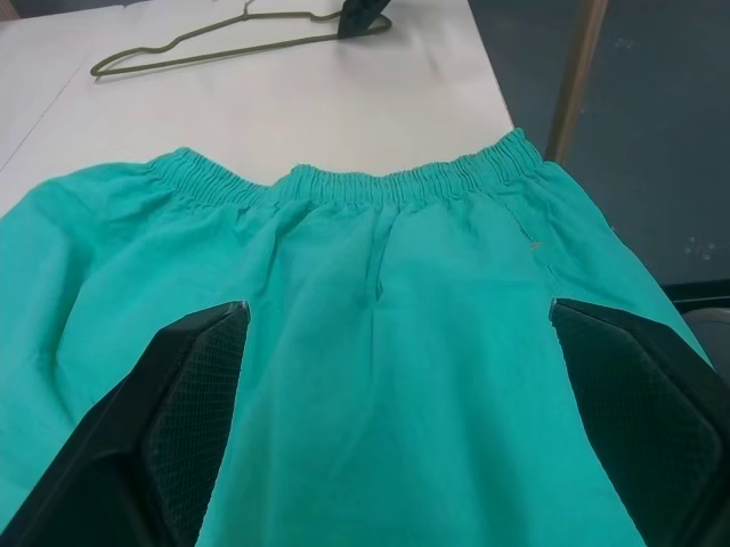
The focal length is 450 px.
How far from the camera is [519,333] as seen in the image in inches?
7.20

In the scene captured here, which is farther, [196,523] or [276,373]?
[276,373]

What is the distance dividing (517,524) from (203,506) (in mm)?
113

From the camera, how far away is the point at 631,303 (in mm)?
193

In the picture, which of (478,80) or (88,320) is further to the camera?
(478,80)

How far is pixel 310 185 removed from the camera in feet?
0.808

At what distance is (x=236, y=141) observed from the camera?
1.042 feet

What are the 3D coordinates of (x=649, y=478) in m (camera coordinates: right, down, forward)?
(0.045, 0.032, 0.070)

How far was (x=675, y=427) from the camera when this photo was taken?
0.065m

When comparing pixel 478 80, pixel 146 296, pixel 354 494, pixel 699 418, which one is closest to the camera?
pixel 699 418

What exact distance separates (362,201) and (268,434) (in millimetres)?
130

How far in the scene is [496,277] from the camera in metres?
0.195

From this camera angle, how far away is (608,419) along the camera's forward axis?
81 mm

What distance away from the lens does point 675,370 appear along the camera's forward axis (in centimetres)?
6.7

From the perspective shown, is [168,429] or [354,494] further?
[354,494]

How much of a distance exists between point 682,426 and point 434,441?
11.1cm

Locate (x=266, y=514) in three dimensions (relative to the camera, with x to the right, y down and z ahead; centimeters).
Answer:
(-3.4, 8.1, 15.2)

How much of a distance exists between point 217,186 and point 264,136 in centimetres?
7.6

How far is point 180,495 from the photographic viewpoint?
67 millimetres

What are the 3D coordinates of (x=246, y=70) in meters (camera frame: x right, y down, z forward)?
(-0.101, -0.177, 0.381)

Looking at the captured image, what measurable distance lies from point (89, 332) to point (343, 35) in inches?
12.73

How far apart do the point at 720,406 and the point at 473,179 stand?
20.0 centimetres

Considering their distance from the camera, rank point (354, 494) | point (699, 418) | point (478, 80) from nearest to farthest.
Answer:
point (699, 418) → point (354, 494) → point (478, 80)
